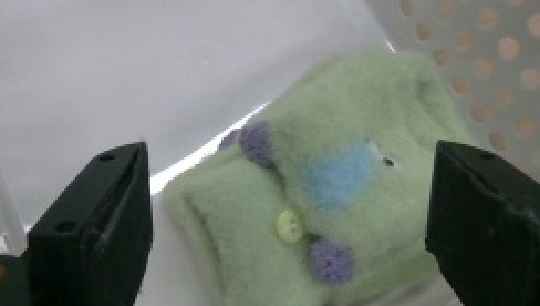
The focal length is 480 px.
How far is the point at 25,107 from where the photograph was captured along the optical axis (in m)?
0.190

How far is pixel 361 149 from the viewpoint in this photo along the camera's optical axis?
0.164 m

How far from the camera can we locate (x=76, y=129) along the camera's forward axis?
0.631 feet

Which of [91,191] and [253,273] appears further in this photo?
[253,273]

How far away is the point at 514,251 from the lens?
0.072 meters

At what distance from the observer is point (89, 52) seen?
0.672ft

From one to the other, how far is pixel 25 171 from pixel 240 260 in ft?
0.307

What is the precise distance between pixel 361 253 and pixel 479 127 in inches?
4.06

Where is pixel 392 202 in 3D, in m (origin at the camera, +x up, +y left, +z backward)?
(-0.016, -0.041, -0.161)

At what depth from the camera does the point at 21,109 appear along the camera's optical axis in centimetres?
18.9

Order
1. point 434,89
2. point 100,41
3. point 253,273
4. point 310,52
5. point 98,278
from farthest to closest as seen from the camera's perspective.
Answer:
point 310,52 → point 100,41 → point 434,89 → point 253,273 → point 98,278

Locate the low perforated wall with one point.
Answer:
(507, 18)

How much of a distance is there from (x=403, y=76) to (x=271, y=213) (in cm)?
6.9

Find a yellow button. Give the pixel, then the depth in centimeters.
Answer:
[288,227], 16.2 centimeters

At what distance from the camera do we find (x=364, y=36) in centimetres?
24.5

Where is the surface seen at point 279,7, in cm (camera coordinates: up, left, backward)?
(7.2, -0.5, -23.8)

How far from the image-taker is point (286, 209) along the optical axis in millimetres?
163

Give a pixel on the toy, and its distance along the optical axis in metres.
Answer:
(322, 200), 0.157 metres

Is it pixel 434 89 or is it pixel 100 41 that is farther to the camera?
pixel 100 41

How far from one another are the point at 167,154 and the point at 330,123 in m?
0.074
